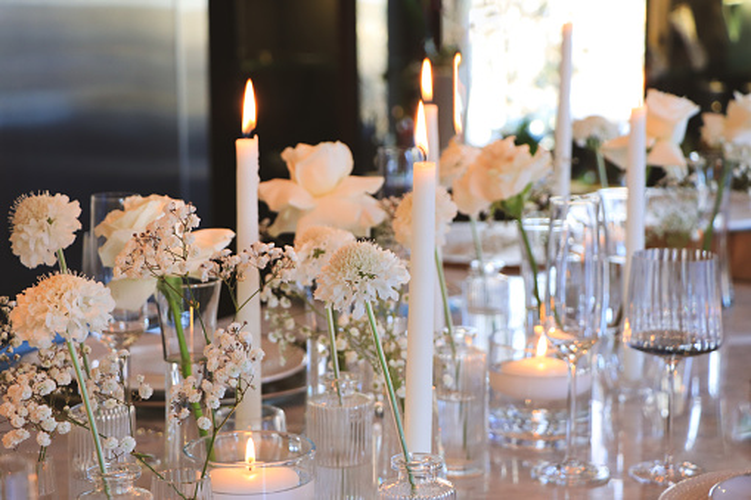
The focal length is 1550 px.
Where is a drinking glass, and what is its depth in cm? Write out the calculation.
Location: (574, 314)
Edges: (571, 483), (577, 196)
Size in pixels = √((577 - 571)² + (483 - 196)²) = 287 px
Real size ≈ 23.7 cm
Distance from the camera = focal length × real size / size in pixels = 1550 × 23.7 / 287 = 128.0 cm
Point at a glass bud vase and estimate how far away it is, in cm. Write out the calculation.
Location: (185, 350)
Edges: (173, 465), (192, 280)
Size in pixels = √((192 - 173)² + (465 - 280)²) = 186 px
Real size ≈ 14.1 cm
Distance from the camera = focal length × real size / size in pixels = 1550 × 14.1 / 186 = 117.5 cm
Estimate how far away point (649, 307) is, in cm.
130.2
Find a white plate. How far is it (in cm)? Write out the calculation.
Location: (154, 360)
Edges: (24, 357), (304, 363)
Size in pixels = √((304 - 24)² + (363 - 357)²) = 280 px
Real size ≈ 26.7 cm
Distance from the camera = focal length × real size / size in pixels = 1550 × 26.7 / 280 = 147.8 cm
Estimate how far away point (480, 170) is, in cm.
142.2
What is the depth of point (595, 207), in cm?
128.8
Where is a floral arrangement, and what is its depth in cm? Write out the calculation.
Location: (360, 292)
Edges: (354, 242), (410, 481)
Size in pixels = √((410 - 354)² + (481 - 242)²) = 245 px
Real size ≈ 16.4 cm
Distance from the camera = focal length × real size / size in pixels = 1550 × 16.4 / 245 = 103.8 cm
